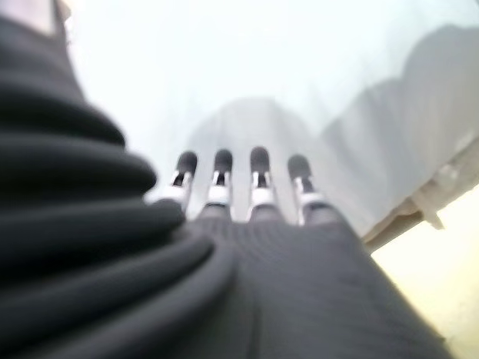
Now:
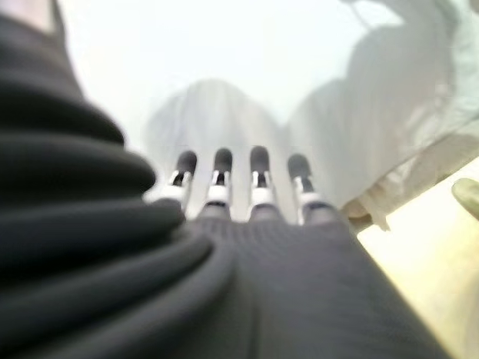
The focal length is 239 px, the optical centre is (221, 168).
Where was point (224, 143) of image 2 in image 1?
[261, 141]
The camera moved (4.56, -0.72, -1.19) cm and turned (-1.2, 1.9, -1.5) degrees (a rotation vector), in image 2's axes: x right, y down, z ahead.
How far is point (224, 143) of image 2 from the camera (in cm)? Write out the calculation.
In image 1: (261, 141)
Lens distortion: small
With the camera's turn undone = (261, 141) rotated by (1.2, -1.9, 1.5) degrees = (254, 137)
Disparity in x = 254 − 224 = 30 px
Pixels from centre = 254 − 221 = 33 px
Depth = (focal length × move right − pixels from centre × move ahead) / disparity = (239 × 4.56 − 33 × (-1.19)) / 30 = (1089.84 − (-39.27)) / 30 = 1129.11 / 30 = 37.6 cm
